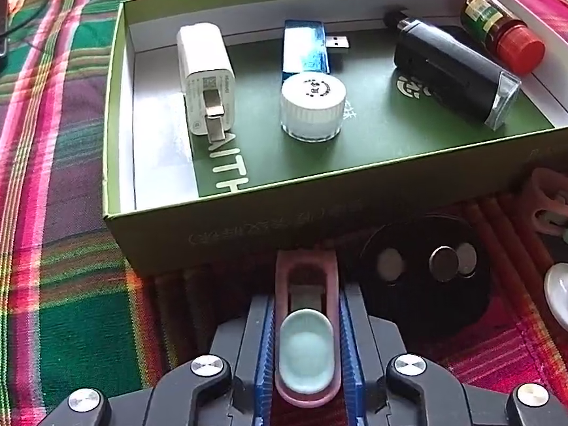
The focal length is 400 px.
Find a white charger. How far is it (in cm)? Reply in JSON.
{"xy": [206, 77], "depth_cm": 14.8}
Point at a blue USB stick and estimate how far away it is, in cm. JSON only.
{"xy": [304, 51], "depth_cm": 18.8}
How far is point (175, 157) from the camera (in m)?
0.16
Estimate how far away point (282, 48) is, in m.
0.22
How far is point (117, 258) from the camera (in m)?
0.13
